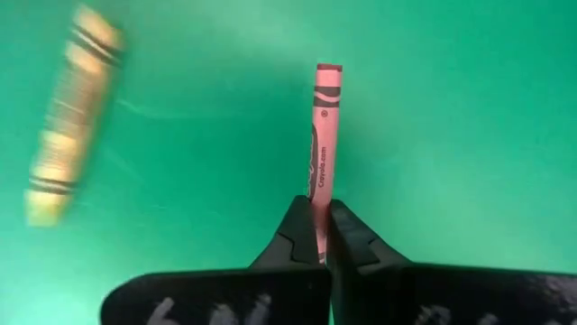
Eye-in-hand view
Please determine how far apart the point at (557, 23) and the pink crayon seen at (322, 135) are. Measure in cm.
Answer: 9.9 cm
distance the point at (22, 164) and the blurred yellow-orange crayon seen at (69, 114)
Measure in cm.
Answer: 3.1 cm
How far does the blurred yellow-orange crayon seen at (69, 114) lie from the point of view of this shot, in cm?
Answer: 11.5 cm
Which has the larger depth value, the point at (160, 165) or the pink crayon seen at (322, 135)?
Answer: The point at (160, 165)
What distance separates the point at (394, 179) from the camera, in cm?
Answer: 12.0 cm
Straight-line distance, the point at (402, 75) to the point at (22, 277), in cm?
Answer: 18.4 cm
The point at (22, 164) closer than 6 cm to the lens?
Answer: No
